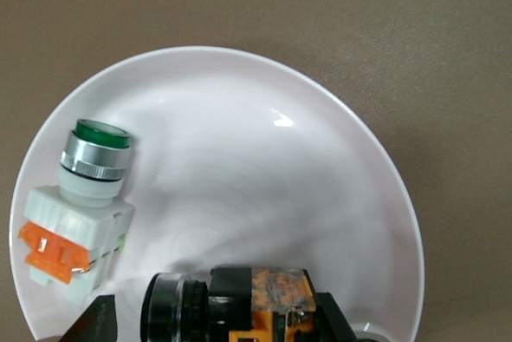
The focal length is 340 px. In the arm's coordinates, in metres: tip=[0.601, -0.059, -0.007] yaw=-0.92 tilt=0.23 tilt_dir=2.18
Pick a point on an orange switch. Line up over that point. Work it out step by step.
Orange switch: pixel (225, 316)
Going straight down, the gripper lands at: (214, 299)
Offset right in the picture ≈ 0.014 m
Offset up in the picture ≈ 0.010 m, ignoring height (the point only appears below the landing spot because of the viewpoint)
Picture right, in the arm's axes = (cos(yaw), sin(yaw)) = (cos(-0.92), sin(-0.92)) = (0.606, -0.796)
Picture up, in the arm's axes = (-sin(yaw), cos(yaw)) = (0.796, 0.606)
Move = offset right × picture right + offset up × picture up = 0.014 × (0.606, -0.796) + 0.010 × (0.796, 0.606) = (0.016, -0.005) m
New position = tip + move = (0.601, -0.059) + (0.016, -0.005) = (0.617, -0.064) m
Length of the move = √(0.016² + (-0.005)²) = 0.017 m
Lined up to begin with (within 0.02 m)? 0.017 < 0.02, so yes
